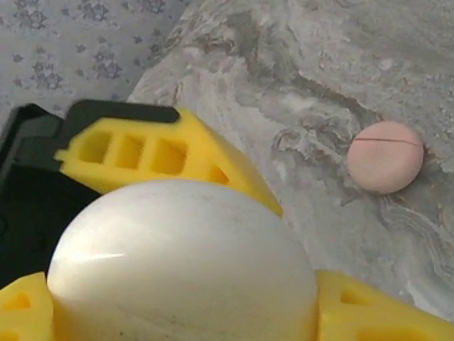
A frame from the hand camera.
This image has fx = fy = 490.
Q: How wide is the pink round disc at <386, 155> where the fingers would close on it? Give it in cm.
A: 4.7 cm
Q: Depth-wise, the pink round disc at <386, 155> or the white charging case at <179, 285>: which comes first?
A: the white charging case
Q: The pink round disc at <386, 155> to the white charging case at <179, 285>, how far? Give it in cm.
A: 27.1 cm
